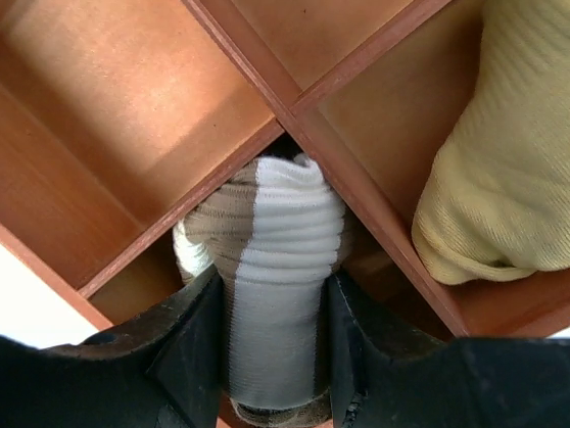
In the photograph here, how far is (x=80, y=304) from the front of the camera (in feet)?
0.409

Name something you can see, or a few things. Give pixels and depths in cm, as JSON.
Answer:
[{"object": "yellow sock", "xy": [513, 157], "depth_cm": 10.0}, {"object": "rolled striped sock", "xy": [279, 229], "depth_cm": 10.9}]

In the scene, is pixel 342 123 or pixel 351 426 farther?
pixel 342 123

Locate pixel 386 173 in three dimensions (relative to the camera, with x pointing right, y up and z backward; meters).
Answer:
(0.036, 0.015, -0.143)

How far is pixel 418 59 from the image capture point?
0.417ft

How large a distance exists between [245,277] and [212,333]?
0.017 metres

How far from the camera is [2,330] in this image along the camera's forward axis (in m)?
0.195

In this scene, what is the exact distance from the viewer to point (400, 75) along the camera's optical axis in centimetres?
12.9

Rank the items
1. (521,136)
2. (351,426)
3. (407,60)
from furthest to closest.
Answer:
(407,60) > (521,136) > (351,426)

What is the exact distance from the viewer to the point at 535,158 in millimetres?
96

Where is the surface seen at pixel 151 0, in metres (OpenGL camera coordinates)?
(-0.043, 0.069, -0.129)

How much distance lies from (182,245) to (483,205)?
0.089 m

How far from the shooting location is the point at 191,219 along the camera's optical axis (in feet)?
0.390

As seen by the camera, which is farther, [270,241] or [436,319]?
[436,319]

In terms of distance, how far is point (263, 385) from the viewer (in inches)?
4.69

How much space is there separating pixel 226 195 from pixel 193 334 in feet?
0.123

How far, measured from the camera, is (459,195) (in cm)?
11.2
